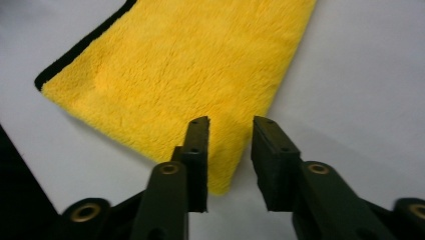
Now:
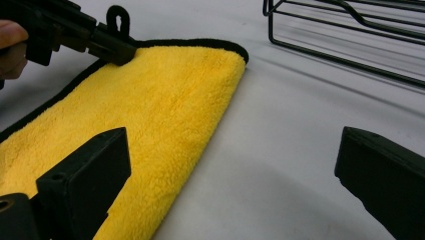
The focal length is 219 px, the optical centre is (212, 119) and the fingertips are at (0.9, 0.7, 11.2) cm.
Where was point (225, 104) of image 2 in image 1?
[314, 3]
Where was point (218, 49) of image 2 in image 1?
out of view
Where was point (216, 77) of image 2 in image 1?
out of view
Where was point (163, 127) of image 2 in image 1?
[252, 28]
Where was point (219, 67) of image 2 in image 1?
out of view
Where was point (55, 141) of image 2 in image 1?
[135, 48]
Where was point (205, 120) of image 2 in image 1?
[298, 19]
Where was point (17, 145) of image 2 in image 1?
[99, 52]
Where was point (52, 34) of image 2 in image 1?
out of view
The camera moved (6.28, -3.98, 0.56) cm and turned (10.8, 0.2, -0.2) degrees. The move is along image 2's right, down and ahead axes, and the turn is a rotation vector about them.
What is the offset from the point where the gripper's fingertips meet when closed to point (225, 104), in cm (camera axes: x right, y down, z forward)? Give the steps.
Same point in image 1: (314, 3)
Lens distortion: small
Corrected for the turn = (314, 3) rotated by (-10.8, -0.2, 0.2) degrees = (306, 52)
Disparity in x = 306 − 225 = 81 px
Pixels from centre = 306 − 212 = 94 px
Depth = (focal length × move right − pixels from centre × move ahead) / disparity = (219 × 6.28 − 94 × 0.56) / 81 = (1375.32 − 52.64) / 81 = 1322.68 / 81 = 16.3 cm
Right of the camera = (x − centre x) × depth / focal length = (225 − 212) × 16.3 / 219 = 1.0 cm
Down from the camera = (y − centre y) × depth / focal length = (104 − 119) × 16.3 / 219 = -1.1 cm
From the fingertips = (right, down, depth) − fingertips = (1.0, -1.1, 16.3) − (0.9, 0.7, 11.2) = (0.1, -1.8, 5.1) cm
If I closed now, would that point be between the fingertips? no
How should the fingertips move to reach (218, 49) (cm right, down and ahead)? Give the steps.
Same point in image 1: out of view, so can't triangulate
Depth ≈ 18.3 cm
Right of the camera = (x − centre x) × depth / focal length = (218 − 212) × 18.3 / 219 = 0.5 cm
Down from the camera = (y − centre y) × depth / focal length = (49 − 119) × 18.3 / 219 = -5.8 cm
From the fingertips = (right, down, depth) − fingertips = (0.5, -5.8, 18.3) − (0.9, 0.7, 11.2) = (-0.4, -6.5, 7.1) cm
If I closed now, would that point be between the fingertips? no
